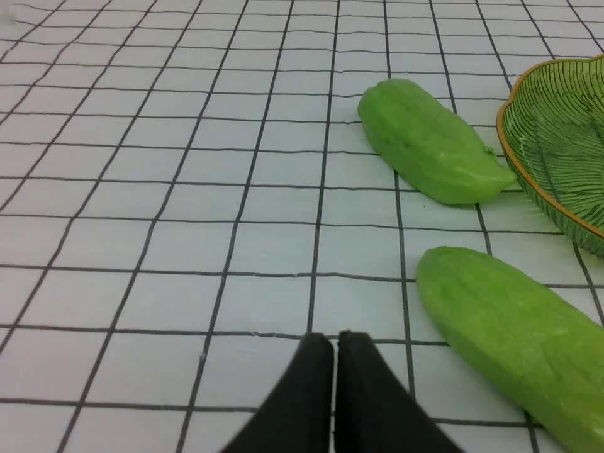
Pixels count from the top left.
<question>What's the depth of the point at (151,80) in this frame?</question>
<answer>460 mm, roughly.</answer>
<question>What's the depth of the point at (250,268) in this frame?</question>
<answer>305 mm, roughly.</answer>
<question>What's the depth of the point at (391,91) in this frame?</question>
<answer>367 mm, roughly.</answer>
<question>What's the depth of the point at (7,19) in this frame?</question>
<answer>550 mm, roughly.</answer>
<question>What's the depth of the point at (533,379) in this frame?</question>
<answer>211 mm, roughly.</answer>
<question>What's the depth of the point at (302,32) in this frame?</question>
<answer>523 mm, roughly.</answer>
